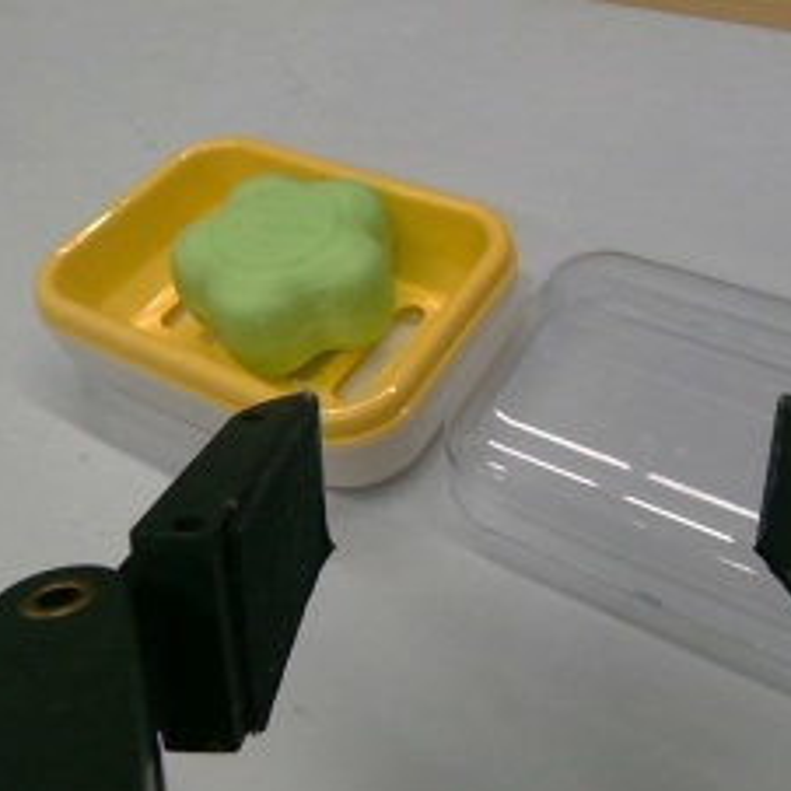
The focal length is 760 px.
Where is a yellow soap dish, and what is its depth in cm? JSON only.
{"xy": [390, 386], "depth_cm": 19.1}
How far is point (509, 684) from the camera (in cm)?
18.0
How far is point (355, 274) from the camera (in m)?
0.208
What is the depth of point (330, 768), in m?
0.172
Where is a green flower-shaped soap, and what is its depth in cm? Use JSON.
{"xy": [281, 264], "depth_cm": 20.4}
